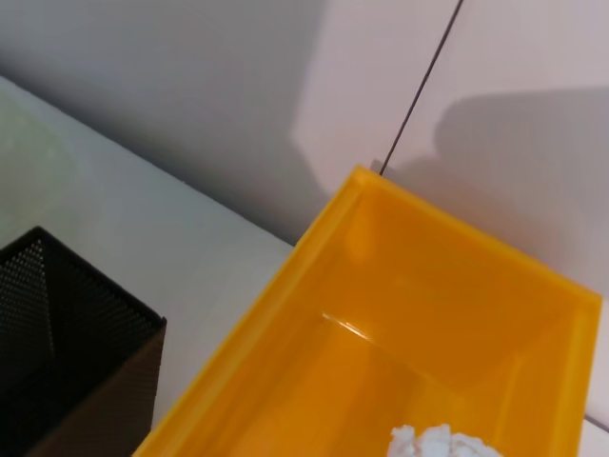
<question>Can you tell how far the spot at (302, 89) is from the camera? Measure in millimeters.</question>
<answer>The spot at (302, 89) sits about 356 mm away.</answer>
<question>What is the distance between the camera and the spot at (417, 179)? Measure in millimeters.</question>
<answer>Depth: 348 mm.</answer>
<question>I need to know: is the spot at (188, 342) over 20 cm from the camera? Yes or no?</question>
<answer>Yes</answer>
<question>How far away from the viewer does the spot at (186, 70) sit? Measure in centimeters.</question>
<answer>Estimated at 39.0 cm.</answer>
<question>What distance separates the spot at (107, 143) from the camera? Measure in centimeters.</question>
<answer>The depth is 44.0 cm.</answer>
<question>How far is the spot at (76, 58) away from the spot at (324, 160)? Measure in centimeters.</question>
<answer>Close to 20.6 cm.</answer>
